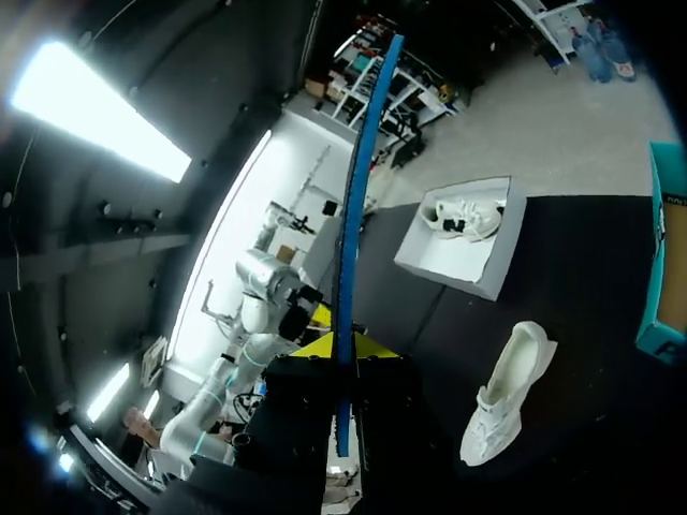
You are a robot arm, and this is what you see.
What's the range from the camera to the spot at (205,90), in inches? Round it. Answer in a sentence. The camera sees the spot at (205,90) at a depth of 91 in.
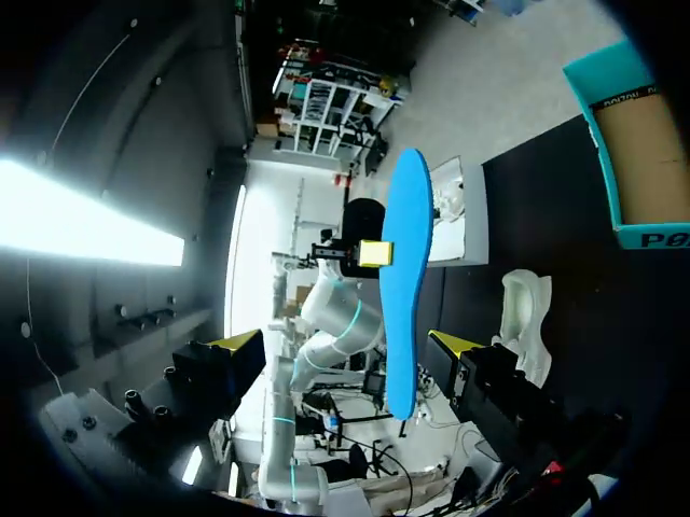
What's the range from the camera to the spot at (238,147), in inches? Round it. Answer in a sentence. The camera sees the spot at (238,147) at a depth of 181 in.
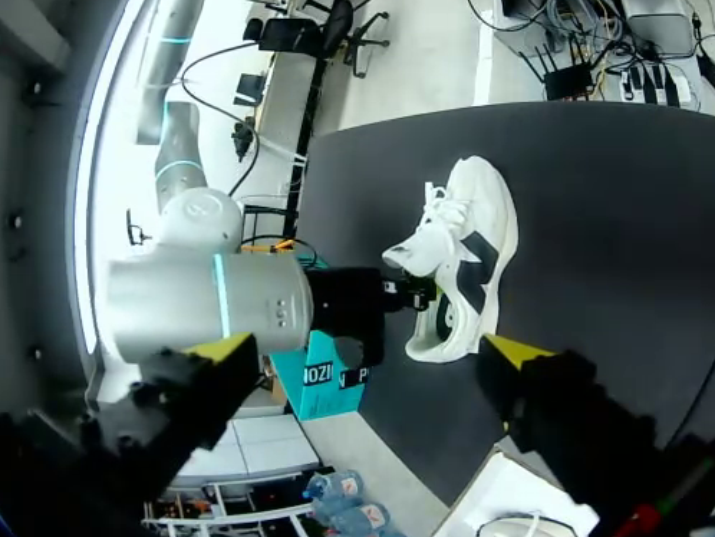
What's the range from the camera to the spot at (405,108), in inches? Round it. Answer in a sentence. The camera sees the spot at (405,108) at a depth of 70 in.
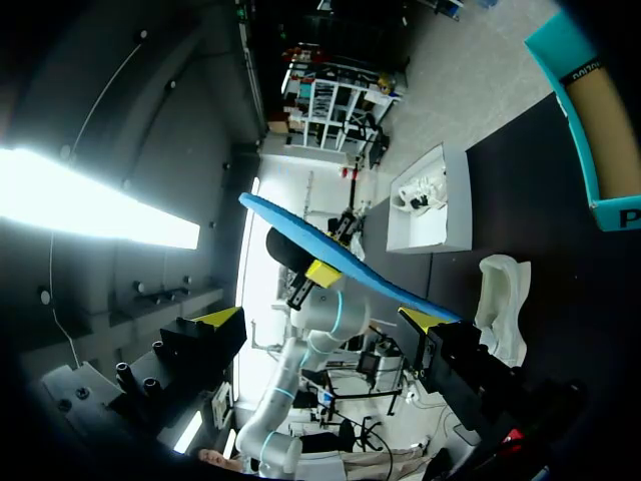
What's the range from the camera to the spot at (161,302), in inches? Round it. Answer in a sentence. The camera sees the spot at (161,302) at a depth of 94 in.
